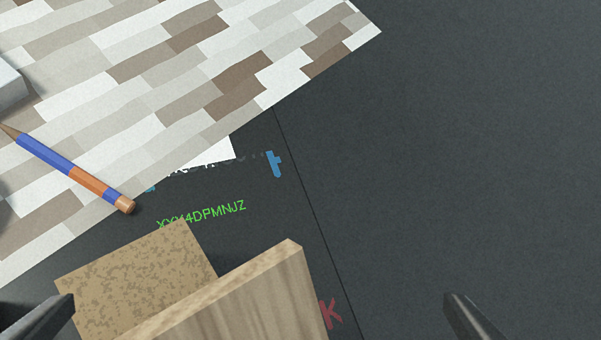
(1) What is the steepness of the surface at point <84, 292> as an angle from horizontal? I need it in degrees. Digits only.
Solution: 0
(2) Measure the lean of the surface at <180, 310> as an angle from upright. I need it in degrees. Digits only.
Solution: 41
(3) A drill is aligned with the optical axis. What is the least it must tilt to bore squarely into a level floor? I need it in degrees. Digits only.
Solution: 31
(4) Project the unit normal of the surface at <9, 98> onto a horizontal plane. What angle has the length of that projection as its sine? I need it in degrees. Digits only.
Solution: 90
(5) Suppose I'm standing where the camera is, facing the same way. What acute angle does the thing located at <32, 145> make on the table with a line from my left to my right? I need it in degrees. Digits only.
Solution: 29
